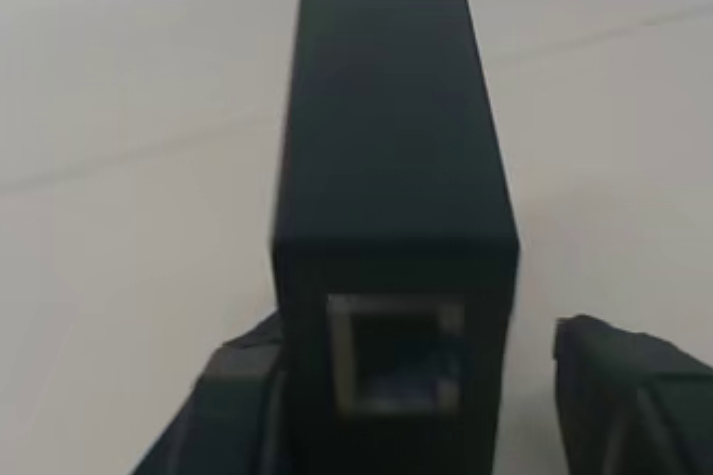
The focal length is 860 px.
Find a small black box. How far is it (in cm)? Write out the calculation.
Pixel: (396, 240)
Edges: (277, 292), (513, 292)
Size in the image = 513 - 277 = 236 px
Actual size ~ 2.0 cm
Depth = focal length * actual size / size in the image = 860 * 2.0 / 236 = 7.3 cm
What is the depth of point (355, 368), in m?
0.075
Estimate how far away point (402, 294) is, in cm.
7.2
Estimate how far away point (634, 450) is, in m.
0.075
